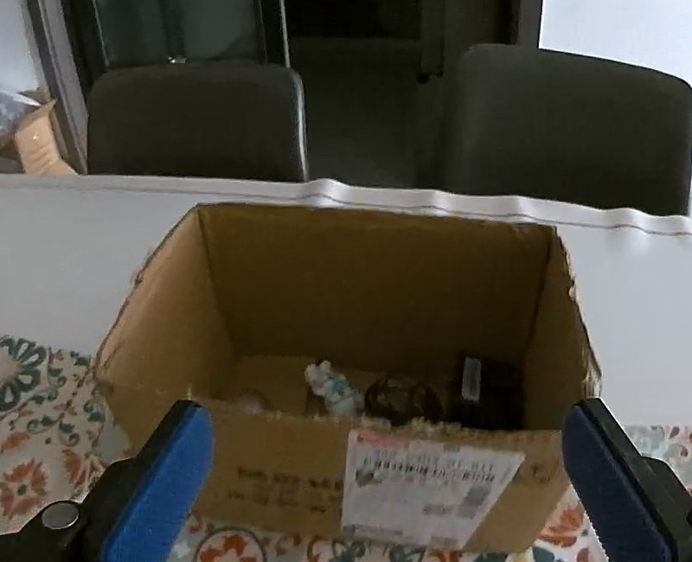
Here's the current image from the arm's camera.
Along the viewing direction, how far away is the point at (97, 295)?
Close to 51.9 cm.

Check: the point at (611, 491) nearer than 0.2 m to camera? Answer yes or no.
yes

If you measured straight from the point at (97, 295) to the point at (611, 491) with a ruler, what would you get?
roughly 53.5 cm

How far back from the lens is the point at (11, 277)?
Roughly 55.1 cm from the viewpoint.

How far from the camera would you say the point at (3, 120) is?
152.3 cm, roughly.

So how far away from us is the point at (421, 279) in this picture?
The depth is 34.6 cm.

